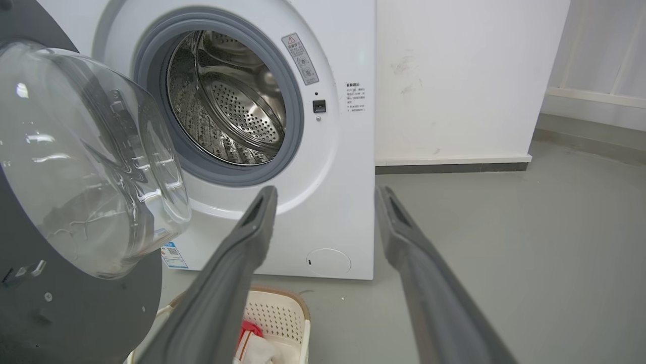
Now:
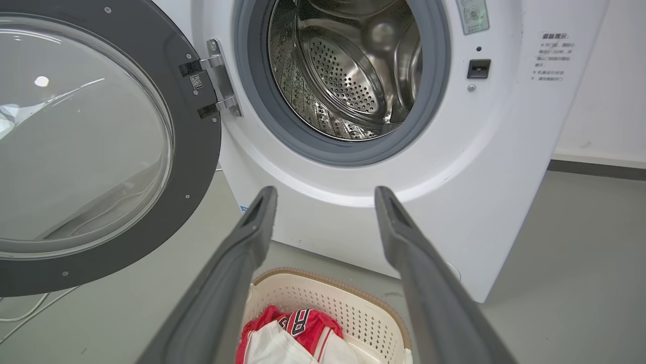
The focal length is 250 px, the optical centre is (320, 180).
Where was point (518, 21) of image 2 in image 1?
[332, 77]
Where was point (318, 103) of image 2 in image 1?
[225, 137]
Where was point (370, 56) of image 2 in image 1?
[265, 96]
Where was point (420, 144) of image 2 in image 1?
[297, 161]
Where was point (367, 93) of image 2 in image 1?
[268, 126]
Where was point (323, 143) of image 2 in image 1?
[229, 169]
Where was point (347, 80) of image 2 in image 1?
[249, 115]
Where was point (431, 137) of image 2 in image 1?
[303, 155]
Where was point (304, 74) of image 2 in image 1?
[209, 112]
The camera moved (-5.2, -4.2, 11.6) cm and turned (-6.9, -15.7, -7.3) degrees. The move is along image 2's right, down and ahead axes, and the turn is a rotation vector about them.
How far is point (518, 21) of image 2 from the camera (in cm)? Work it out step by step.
Match in image 1: (332, 77)
Lens distortion: too large to triangulate
Depth ~ 24.3 cm
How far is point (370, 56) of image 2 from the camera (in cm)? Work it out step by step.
Match in image 1: (265, 96)
Lens distortion: small
Corrected for the turn = (265, 96) rotated by (6.9, 15.7, 7.3) degrees = (347, 60)
Shift in x = 347 - 370 = -23 px
Pixels from centre = 347 - 320 = 27 px
Depth = (focal length * move right - pixels from centre * move ahead) / shift = (250 * (-5.2) - 27 * 11.6) / (-23) = (-1300 - 313.2) / (-23) = -1613.2 / (-23) = 70.1 cm
